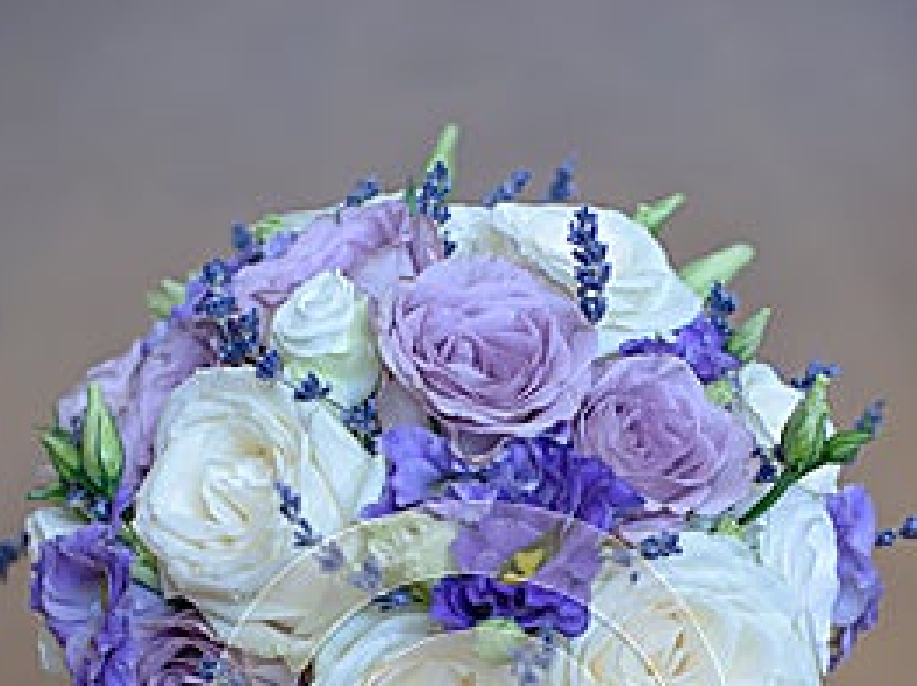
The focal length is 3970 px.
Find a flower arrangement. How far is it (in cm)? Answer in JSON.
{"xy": [449, 523], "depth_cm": 104.1}
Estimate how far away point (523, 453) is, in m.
1.038
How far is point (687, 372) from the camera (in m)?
1.059
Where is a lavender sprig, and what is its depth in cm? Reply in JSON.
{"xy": [589, 264], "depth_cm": 106.4}
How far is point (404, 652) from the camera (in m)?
1.047
